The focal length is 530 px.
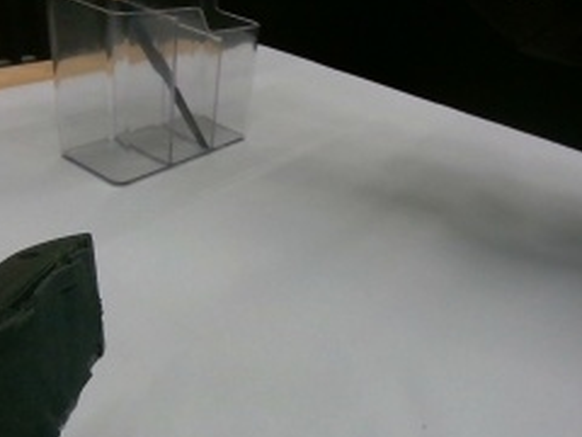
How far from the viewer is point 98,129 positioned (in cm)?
31.8

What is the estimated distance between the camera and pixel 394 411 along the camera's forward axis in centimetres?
21.0

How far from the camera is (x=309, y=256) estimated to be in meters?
0.294

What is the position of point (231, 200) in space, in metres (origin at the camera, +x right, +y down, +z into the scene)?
(-0.037, -0.011, 0.335)

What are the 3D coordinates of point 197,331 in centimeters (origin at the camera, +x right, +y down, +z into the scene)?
(-4.1, 5.0, 23.2)

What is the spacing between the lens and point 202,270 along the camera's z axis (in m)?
0.268

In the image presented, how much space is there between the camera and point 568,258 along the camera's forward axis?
339mm

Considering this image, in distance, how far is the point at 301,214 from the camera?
33.3 cm

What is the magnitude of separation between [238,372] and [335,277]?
0.087 m

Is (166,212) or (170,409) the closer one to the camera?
(170,409)

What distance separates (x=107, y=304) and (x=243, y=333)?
6.3 cm

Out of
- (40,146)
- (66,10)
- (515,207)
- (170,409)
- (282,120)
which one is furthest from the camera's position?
(282,120)

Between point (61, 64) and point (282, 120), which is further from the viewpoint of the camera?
point (282, 120)

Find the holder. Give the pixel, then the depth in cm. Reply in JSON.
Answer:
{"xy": [153, 74], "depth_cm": 31.2}

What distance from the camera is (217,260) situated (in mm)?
278

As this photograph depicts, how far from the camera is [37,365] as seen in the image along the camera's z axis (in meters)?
0.070

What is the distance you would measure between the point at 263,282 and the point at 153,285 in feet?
0.176

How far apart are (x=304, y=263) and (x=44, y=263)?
0.710 feet
